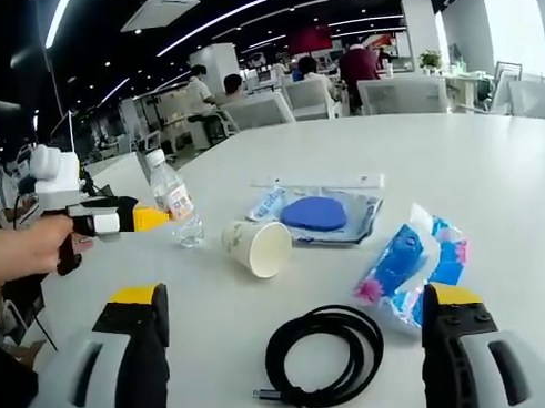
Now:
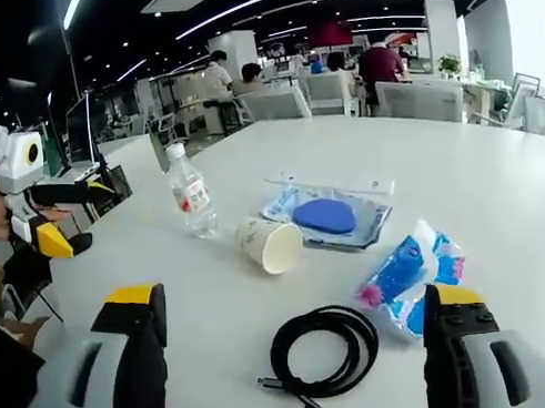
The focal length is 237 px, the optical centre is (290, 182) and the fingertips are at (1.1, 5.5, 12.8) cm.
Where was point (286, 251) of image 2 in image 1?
[275, 251]
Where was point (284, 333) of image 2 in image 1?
[279, 339]
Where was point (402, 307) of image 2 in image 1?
[405, 299]
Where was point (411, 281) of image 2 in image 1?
[411, 270]
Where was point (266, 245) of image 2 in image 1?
[252, 246]
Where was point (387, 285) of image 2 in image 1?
[387, 278]
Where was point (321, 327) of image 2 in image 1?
[318, 330]
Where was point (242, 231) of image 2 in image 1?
[227, 234]
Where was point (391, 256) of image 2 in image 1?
[387, 248]
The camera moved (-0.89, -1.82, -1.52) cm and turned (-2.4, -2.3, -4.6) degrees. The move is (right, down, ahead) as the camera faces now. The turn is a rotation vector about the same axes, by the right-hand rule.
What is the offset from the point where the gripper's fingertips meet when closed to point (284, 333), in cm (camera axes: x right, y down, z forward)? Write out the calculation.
Same point in image 1: (279, 339)
Lens distortion: too large to triangulate
Depth ~ 22.6 cm
Right of the camera ~ -0.7 cm
Down from the camera ~ 16.9 cm
From the fingertips = (right, down, depth) - fingertips = (-0.7, 16.9, 22.6) - (1.1, 5.5, 12.8) = (-1.8, 11.4, 9.8) cm
Between the fingers? no
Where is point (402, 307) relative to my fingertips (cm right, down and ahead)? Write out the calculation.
Same point in image 1: (405, 299)
Lens distortion: too large to triangulate
Depth ~ 19.7 cm
Right of the camera ~ 11.4 cm
Down from the camera ~ 12.7 cm
From the fingertips = (right, down, depth) - fingertips = (11.4, 12.7, 19.7) - (1.1, 5.5, 12.8) = (10.3, 7.2, 6.9) cm
Between the fingers? no
